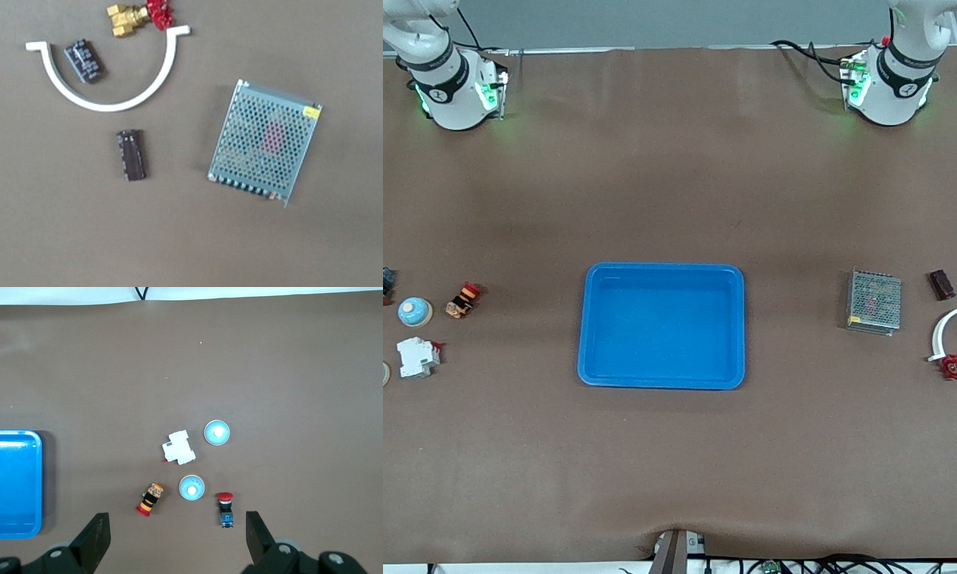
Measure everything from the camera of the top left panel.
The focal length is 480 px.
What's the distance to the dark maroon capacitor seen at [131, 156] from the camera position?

59.4 cm

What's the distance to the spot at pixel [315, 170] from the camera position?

61.0 cm

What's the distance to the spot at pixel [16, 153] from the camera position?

62.0 cm

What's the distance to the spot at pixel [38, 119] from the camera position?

61.1 cm

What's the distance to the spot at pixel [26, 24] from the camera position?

59.0 cm

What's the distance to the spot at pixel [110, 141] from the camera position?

61.3 cm

